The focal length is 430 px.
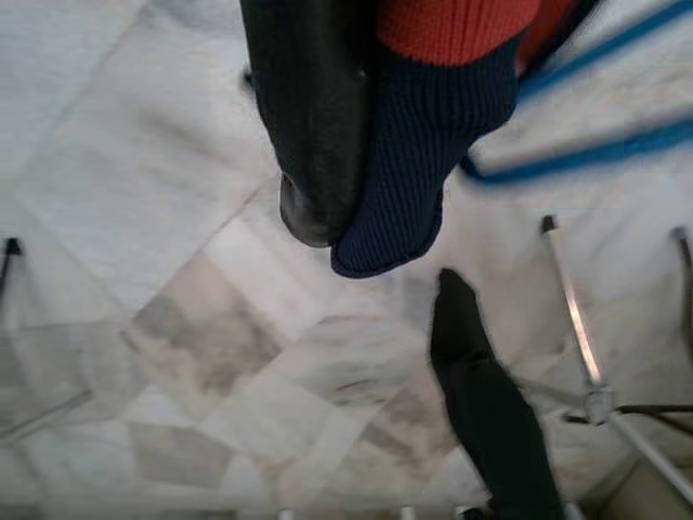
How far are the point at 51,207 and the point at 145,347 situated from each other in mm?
349

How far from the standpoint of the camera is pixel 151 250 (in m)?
0.859

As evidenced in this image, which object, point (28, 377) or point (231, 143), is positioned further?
point (28, 377)

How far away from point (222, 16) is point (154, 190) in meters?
0.326

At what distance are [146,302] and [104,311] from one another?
93mm

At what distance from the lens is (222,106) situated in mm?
734

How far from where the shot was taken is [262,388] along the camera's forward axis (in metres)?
1.060

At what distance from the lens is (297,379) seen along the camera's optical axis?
105.4cm

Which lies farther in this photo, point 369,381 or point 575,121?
point 369,381

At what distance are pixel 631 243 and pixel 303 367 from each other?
30.95 inches

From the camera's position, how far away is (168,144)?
29.97 inches

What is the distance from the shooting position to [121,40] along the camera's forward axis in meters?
0.673

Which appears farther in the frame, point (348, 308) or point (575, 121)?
point (348, 308)

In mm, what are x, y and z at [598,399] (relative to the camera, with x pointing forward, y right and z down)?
(764, 452, 233)

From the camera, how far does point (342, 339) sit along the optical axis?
1.000 m

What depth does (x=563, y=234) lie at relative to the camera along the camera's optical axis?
2.954 feet

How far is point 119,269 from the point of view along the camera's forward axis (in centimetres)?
87.3

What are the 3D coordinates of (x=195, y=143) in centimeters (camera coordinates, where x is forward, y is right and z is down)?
(76.3, -26.6, -22.2)

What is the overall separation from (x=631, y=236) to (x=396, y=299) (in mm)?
523

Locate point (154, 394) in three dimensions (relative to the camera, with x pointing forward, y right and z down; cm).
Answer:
(104.0, -46.3, 30.5)

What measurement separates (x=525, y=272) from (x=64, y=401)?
1.112m
